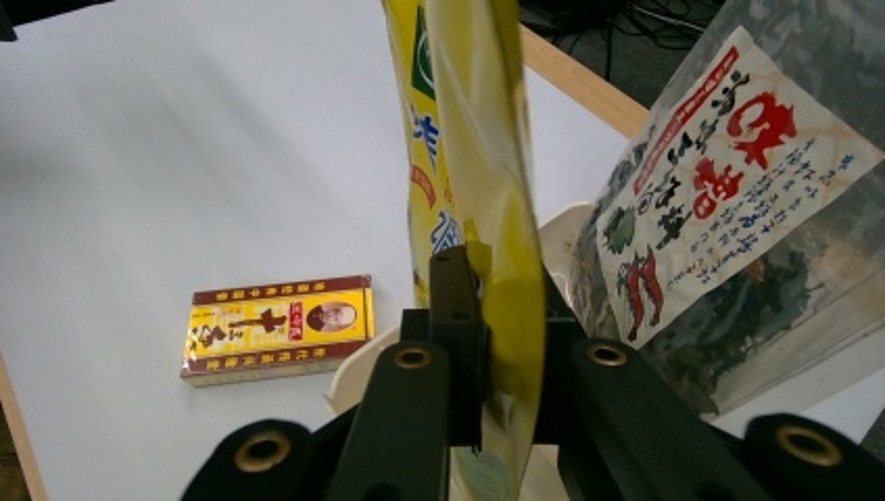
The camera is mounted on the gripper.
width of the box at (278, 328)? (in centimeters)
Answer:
6.2 cm
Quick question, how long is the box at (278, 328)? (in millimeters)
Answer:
117 mm
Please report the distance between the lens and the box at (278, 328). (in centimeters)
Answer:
29.3 cm
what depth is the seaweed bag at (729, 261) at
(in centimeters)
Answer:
16.7 cm
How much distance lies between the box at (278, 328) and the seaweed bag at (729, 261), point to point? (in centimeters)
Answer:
25.1 cm
